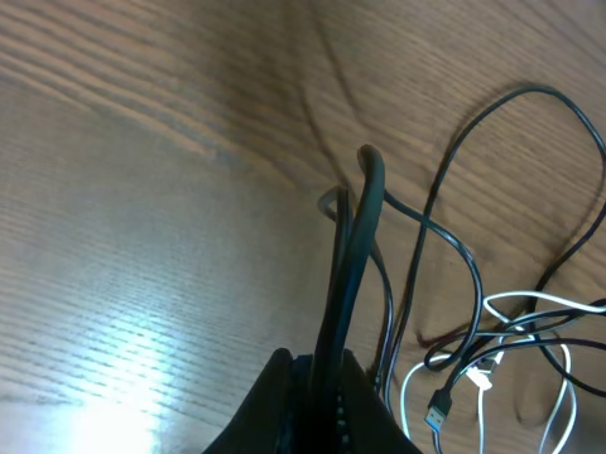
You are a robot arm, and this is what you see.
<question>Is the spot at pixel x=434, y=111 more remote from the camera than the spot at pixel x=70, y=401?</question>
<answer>Yes.</answer>
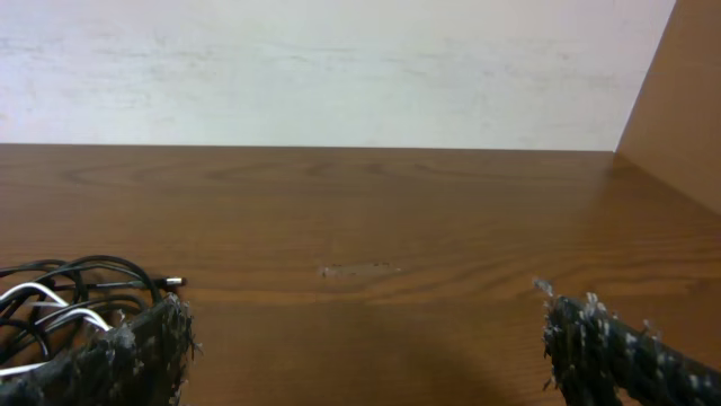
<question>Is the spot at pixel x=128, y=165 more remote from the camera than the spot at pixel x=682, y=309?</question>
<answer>Yes.</answer>
